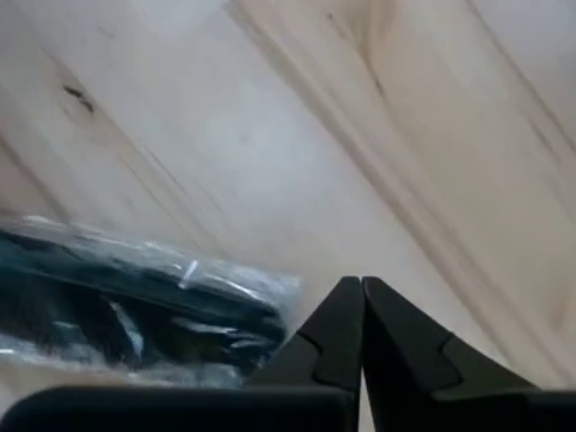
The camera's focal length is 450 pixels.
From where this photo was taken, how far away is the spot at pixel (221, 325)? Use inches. 5.4 inches
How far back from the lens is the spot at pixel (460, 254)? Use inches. 5.9 inches
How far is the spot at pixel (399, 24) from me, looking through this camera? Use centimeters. 15.6 centimeters
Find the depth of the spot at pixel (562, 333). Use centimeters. 15.1 centimeters
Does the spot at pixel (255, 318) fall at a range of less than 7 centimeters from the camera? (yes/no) no
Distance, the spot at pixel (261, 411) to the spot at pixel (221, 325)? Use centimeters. 10.4 centimeters
